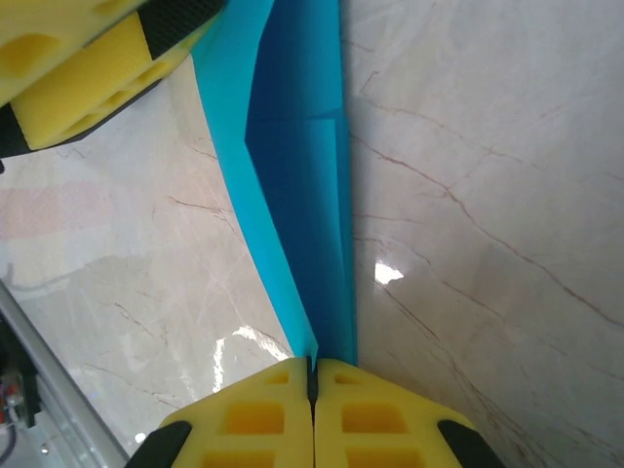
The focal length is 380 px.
The spot at pixel (83, 381) sits 9.1 in from the camera.
The spot at pixel (367, 128) has a depth from the camera of 2.9 in.
The picture puts the spot at pixel (430, 28) at a depth of 2.5 in.
Seen from the camera, the spot at pixel (552, 125) lies at a depth of 2.2 in.
A straight line from the spot at pixel (367, 128) to the spot at pixel (428, 257) would be 1.1 in long.
From the lens, the spot at pixel (207, 58) is about 3.7 in away.
A string stretched from the spot at pixel (83, 381) to the spot at pixel (430, 28) would measure 10.3 in.
